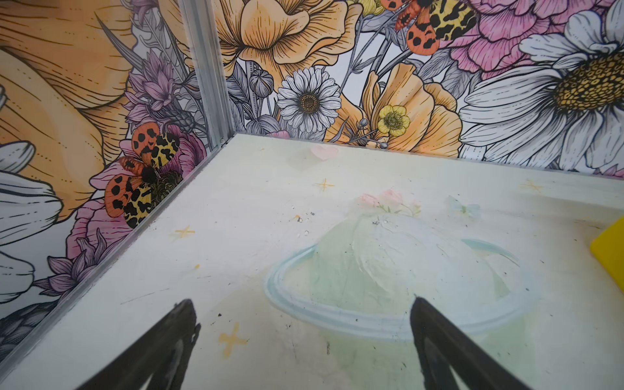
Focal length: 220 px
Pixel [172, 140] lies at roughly 15.3 inches from the camera.
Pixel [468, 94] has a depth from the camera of 14.9 inches.
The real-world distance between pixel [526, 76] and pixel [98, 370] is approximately 24.2 inches.
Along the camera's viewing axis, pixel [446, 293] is 8.4 inches out.
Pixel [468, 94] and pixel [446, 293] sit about 13.0 inches from each other.
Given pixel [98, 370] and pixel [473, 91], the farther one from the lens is pixel [473, 91].
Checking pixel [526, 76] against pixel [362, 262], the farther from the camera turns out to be pixel [526, 76].
